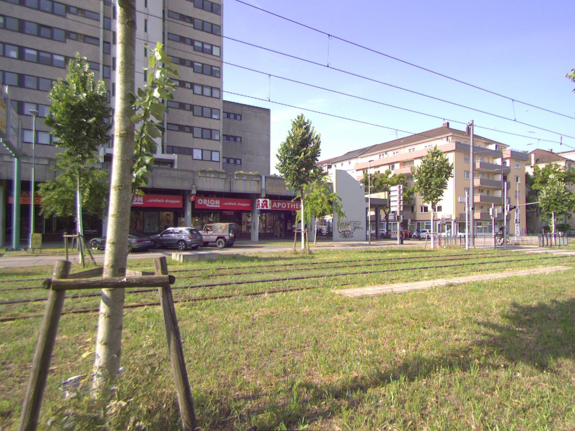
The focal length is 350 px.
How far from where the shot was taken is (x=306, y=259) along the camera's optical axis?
1388 cm

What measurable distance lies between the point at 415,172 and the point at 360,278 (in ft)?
51.9

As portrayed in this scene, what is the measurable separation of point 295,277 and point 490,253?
12707mm

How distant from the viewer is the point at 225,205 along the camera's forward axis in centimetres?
3621

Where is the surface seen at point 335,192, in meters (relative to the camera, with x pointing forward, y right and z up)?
(34.40, 4.70, 2.16)

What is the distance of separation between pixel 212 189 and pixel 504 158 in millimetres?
55130

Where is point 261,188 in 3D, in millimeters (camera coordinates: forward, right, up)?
(36570, -2695, 2641)

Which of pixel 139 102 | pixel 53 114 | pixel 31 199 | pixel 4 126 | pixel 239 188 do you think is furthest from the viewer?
pixel 239 188

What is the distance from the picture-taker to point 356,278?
9229mm

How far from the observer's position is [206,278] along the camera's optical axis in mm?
9199

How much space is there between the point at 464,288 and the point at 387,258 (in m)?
7.21

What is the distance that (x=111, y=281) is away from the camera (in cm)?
843

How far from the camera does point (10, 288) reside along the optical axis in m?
7.55

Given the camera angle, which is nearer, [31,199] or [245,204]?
[31,199]

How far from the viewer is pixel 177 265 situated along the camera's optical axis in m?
11.6

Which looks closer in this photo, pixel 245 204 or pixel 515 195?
pixel 245 204

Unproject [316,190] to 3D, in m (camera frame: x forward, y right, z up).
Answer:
(32.53, 2.64, 2.20)

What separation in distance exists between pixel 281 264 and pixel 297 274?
2.50 meters

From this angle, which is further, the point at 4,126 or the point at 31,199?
the point at 31,199

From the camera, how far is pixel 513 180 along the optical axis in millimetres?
65519

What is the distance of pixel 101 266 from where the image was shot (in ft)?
37.6

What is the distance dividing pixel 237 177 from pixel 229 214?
8.06 m

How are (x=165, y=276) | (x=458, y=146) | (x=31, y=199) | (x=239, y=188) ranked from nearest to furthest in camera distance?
(x=165, y=276)
(x=31, y=199)
(x=239, y=188)
(x=458, y=146)
